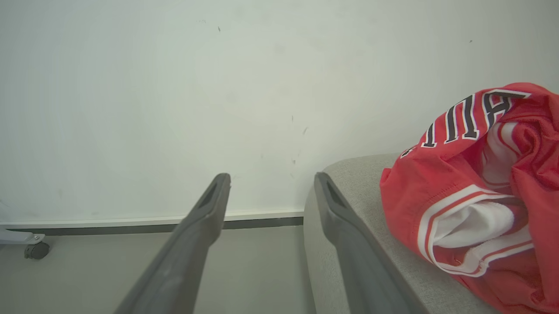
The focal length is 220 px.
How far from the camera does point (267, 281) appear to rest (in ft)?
1.82

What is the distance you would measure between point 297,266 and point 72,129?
2.313 ft

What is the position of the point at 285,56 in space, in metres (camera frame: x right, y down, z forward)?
(0.016, -0.218, 0.465)

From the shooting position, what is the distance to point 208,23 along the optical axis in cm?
43.3

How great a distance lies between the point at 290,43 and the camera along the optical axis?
1.483 ft

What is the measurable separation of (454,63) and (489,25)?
0.10 meters

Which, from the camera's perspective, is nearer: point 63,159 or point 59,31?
point 59,31

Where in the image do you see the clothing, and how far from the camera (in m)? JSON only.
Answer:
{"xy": [458, 175], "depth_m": 0.177}

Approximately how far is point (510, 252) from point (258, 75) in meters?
0.48

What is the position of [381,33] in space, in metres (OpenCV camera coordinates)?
(0.219, -0.259, 0.441)

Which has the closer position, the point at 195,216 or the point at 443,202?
the point at 195,216

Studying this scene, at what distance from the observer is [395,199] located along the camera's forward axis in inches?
8.98

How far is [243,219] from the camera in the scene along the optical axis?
67.6cm

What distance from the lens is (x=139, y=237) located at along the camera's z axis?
2.332ft

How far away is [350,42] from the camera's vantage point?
45.1cm

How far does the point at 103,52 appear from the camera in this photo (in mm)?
458

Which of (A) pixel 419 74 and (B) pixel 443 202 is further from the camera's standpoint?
(A) pixel 419 74

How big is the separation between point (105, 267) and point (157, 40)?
2.179 ft
